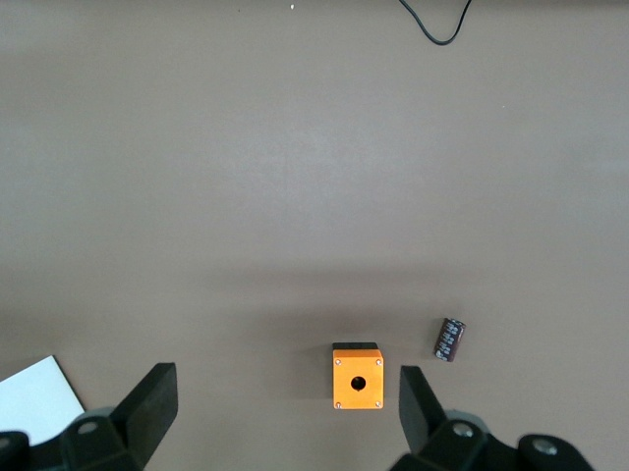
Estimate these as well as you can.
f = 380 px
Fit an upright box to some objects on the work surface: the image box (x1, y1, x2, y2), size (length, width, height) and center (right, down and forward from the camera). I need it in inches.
orange box: [332, 342, 384, 409]; [3.3, 2.8, 2.5]; [2.5, 8.2, 22.8] in
black cylindrical capacitor: [434, 318, 466, 362]; [2.4, 1.0, 1.3]; [8.2, 6.3, 23.1] in

